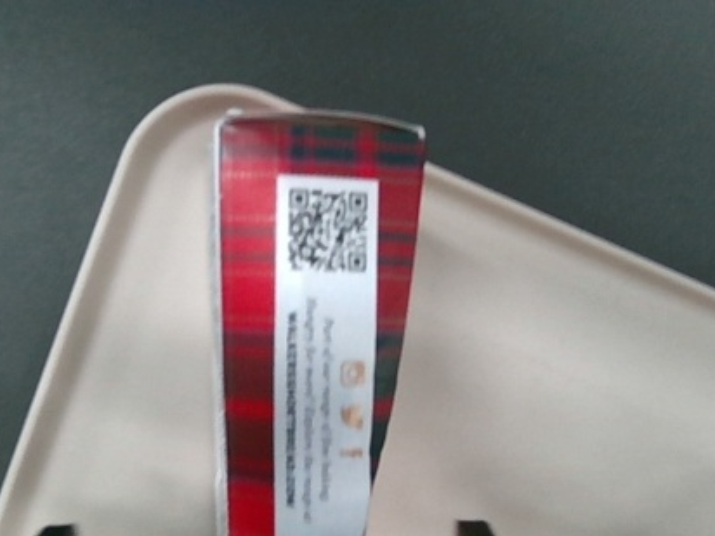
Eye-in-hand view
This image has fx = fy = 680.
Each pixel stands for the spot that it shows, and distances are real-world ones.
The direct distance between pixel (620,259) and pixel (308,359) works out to 6 inches.
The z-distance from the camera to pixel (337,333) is 5 inches.
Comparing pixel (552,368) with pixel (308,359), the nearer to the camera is pixel (308,359).
